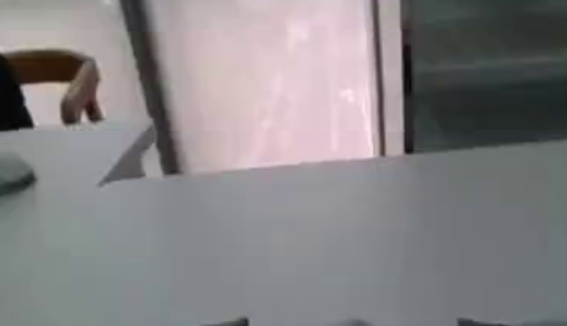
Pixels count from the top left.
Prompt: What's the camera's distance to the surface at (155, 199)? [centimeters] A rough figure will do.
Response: Depth: 47 centimeters.

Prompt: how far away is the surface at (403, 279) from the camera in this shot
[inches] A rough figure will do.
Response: Close to 12 inches.

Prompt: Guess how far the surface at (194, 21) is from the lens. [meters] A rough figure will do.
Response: About 1.60 meters from the camera.

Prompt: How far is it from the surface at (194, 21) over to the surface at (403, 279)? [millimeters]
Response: About 1413 millimeters, straight-line.

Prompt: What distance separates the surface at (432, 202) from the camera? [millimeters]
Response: Roughly 398 millimeters from the viewpoint.

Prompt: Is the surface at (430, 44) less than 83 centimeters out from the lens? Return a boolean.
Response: False

